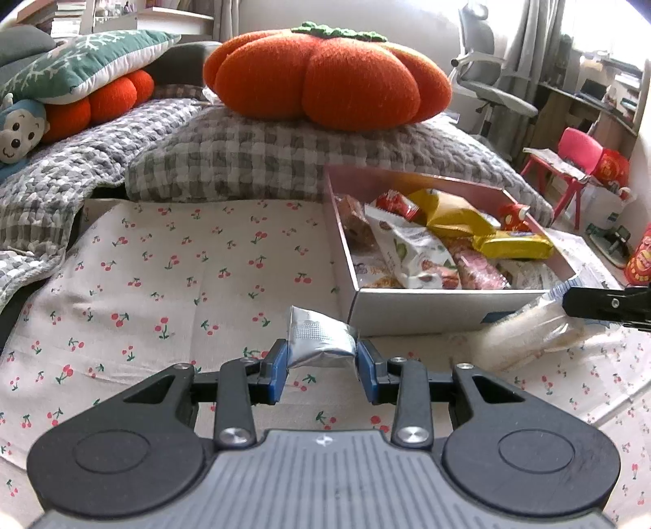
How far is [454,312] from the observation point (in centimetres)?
19.9

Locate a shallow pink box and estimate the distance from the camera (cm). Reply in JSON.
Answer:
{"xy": [419, 311], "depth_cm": 19.4}

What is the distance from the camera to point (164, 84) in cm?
55.8

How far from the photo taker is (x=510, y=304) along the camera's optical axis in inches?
7.93

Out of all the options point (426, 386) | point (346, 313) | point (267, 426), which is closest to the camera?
point (426, 386)

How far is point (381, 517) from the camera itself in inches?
1.48

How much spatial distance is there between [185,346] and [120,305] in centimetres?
7.6

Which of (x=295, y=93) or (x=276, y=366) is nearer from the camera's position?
(x=276, y=366)

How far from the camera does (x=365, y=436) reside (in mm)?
60

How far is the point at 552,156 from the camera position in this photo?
114.9 centimetres

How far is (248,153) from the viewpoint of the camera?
0.312m

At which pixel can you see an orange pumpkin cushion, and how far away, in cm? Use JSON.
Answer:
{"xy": [330, 73], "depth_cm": 26.8}

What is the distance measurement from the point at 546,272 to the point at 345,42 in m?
0.344

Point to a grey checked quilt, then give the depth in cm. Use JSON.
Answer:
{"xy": [252, 163], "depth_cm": 31.5}

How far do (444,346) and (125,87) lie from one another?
667 mm

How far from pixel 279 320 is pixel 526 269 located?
224mm

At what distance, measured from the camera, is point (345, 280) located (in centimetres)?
21.2

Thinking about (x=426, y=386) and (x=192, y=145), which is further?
(x=192, y=145)

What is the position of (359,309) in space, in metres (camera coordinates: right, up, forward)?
(0.023, -0.021, 0.188)

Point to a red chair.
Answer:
[580, 148]

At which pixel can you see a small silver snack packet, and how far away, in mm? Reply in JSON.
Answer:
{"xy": [320, 342], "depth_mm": 143}

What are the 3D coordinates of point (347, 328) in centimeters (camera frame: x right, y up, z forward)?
(1.3, -2.7, 15.4)
